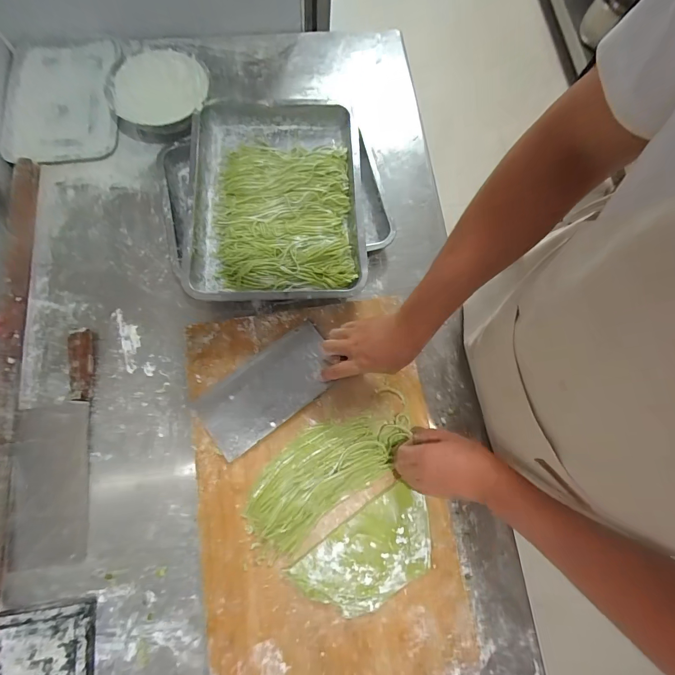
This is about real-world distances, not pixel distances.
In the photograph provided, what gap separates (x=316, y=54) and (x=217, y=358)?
725 millimetres

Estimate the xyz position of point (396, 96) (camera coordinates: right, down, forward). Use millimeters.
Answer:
(178, -733, 1098)

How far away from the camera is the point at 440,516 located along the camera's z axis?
0.55 meters

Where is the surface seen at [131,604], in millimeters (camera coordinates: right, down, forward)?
(-303, 392, 532)

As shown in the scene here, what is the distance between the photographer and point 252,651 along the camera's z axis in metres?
0.50

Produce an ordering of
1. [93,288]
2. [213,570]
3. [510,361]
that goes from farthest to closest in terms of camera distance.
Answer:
[93,288] → [213,570] → [510,361]

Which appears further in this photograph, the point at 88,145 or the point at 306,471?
the point at 88,145

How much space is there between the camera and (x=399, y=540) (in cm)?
53.9

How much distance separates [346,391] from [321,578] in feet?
0.88

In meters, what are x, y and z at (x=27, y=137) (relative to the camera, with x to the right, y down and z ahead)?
(-0.642, -0.414, 0.748)

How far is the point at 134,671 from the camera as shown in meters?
0.51

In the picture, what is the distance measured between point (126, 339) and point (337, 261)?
391mm

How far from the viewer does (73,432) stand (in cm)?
58.2

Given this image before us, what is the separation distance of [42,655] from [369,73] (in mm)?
1301

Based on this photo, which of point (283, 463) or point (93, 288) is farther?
point (93, 288)

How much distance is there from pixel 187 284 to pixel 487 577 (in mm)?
648

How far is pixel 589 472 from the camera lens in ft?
0.98

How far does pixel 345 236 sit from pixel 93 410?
20.16 inches

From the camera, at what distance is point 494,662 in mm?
536

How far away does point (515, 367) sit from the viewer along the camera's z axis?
0.39 m

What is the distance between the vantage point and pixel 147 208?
693 mm

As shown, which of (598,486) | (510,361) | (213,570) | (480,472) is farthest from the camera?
(213,570)
